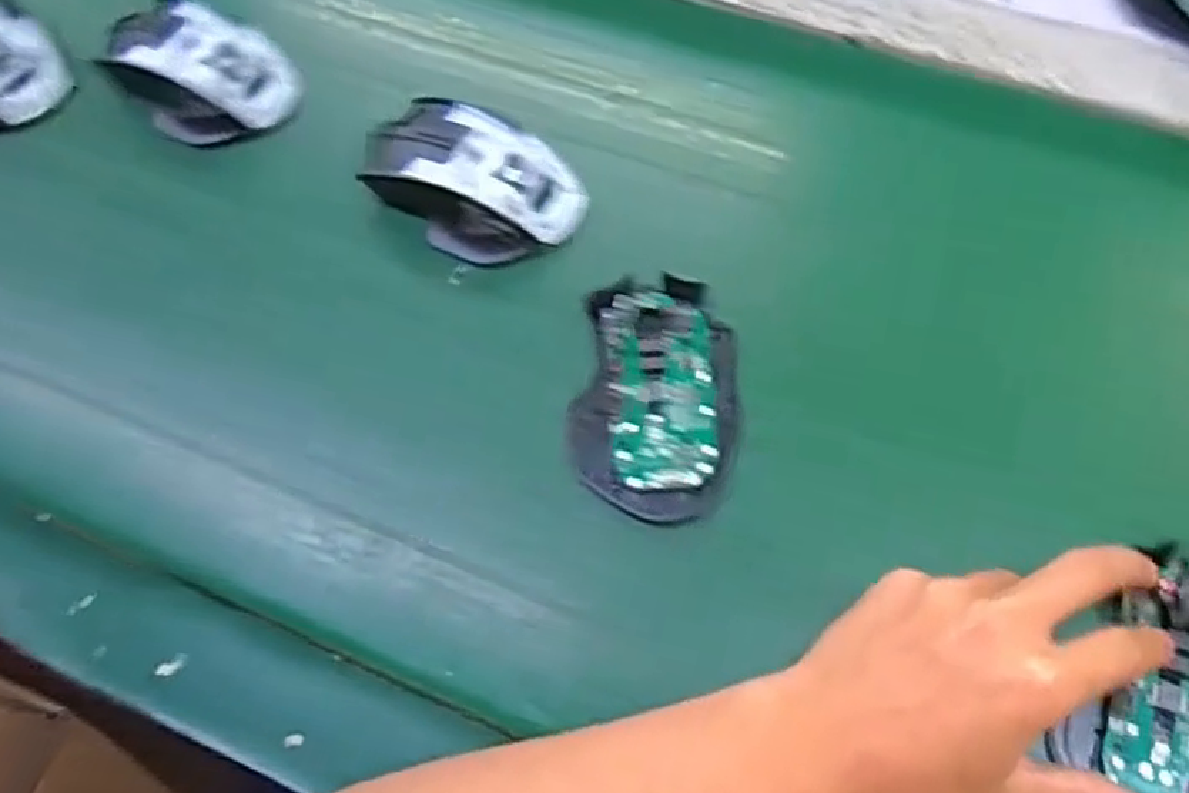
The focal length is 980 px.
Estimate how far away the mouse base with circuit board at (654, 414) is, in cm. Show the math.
Edge pixels: (664, 273), (664, 526)
Real size ≈ 11.4 cm
Size in the image = 526 - 273 = 253 px
Distance from the camera = focal length × real size / size in the image = 980 × 11.4 / 253 = 44.2 cm
